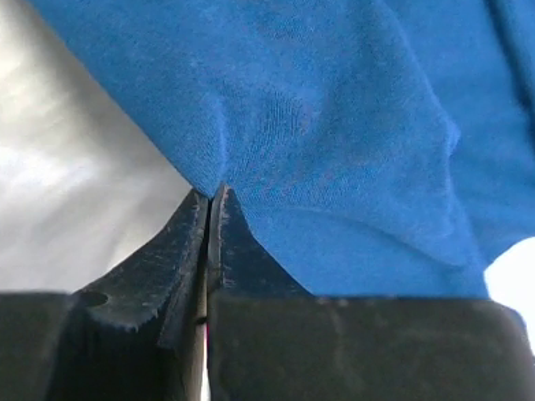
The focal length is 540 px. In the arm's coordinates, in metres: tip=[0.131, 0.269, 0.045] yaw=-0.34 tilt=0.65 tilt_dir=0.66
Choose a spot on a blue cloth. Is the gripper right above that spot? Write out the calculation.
Blue cloth: at (374, 19)
Where the gripper would land: (174, 152)
Error right in the picture ≈ 0.068 m
Error up in the picture ≈ 0.042 m
Picture right, in the arm's axes = (cos(yaw), sin(yaw)) = (cos(-0.34), sin(-0.34)) = (0.943, -0.333)
Picture up, in the arm's axes = (-sin(yaw), cos(yaw)) = (0.333, 0.943)
Move = error right · picture right + error up · picture up = 0.068 · (0.943, -0.333) + 0.042 · (0.333, 0.943) = (0.078, 0.017) m
New position = tip + move = (0.131, 0.269) + (0.078, 0.017) = (0.209, 0.286) m
Distance to move = √(0.078² + 0.017²) = 0.080 m
Lined up (within 0.02 m)? 0.080 ≥ 0.02, so no
